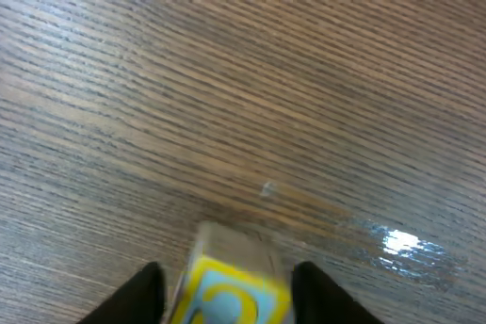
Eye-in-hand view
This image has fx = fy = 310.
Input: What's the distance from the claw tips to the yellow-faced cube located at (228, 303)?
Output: About 9 millimetres.
